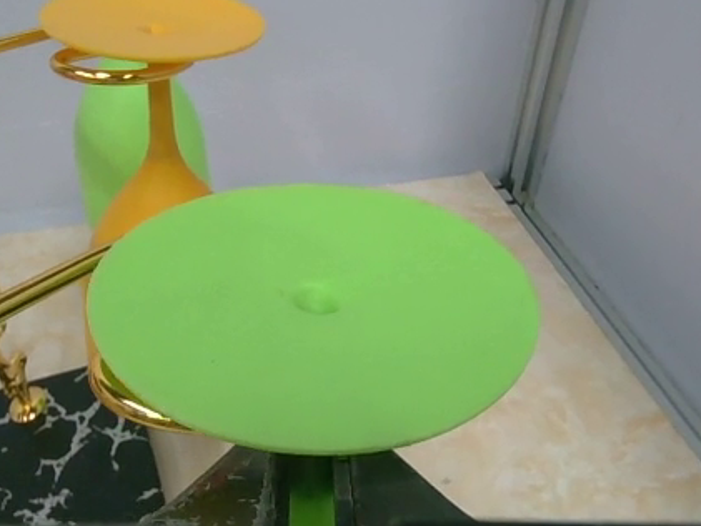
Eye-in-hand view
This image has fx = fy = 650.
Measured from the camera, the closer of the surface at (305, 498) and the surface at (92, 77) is the surface at (305, 498).
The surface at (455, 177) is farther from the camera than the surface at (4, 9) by 0.18 metres.
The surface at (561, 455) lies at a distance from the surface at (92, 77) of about 0.36 metres.
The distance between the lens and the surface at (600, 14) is 0.59 metres.
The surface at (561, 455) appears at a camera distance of 0.43 metres.
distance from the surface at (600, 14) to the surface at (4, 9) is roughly 0.49 metres
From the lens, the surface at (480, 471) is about 0.42 metres away.
